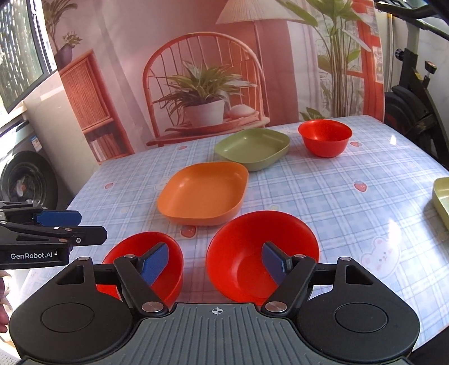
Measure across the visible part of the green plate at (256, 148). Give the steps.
Physical size ≈ 14.3 cm
Edge pixels: (226, 159), (288, 136)
Size in pixels = √((288 − 226)² + (159 − 136)²) = 66 px
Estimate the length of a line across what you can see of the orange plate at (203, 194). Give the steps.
Physical size ≈ 14.4 cm
Edge pixels: (160, 193), (244, 193)
Size in pixels = 244 − 160 = 84 px
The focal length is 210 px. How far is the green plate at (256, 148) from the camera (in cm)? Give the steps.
Distance = focal length × physical size ÷ size in pixels = 210 × 14.3 ÷ 66 = 45.5 cm
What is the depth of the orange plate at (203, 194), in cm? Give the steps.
Distance = focal length × physical size ÷ size in pixels = 210 × 14.4 ÷ 84 = 36.0 cm
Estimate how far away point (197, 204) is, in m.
0.355
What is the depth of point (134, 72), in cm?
58.9
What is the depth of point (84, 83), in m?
0.590
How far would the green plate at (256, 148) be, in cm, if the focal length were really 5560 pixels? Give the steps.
Distance = focal length × physical size ÷ size in pixels = 5560 × 14.3 ÷ 66 = 1204.7 cm
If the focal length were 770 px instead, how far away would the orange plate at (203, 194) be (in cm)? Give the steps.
Distance = focal length × physical size ÷ size in pixels = 770 × 14.4 ÷ 84 = 132.0 cm
